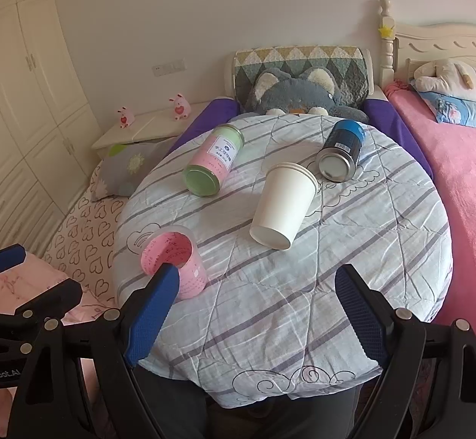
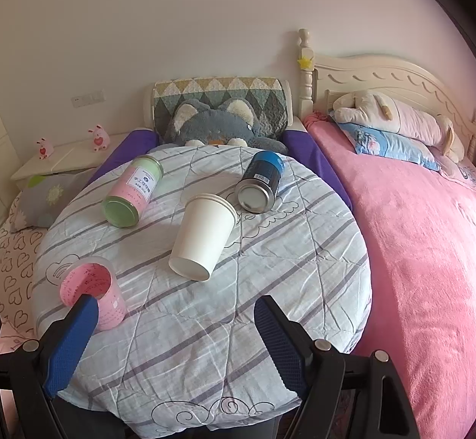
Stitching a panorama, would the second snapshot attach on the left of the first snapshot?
no
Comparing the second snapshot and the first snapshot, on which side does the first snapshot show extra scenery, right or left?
left
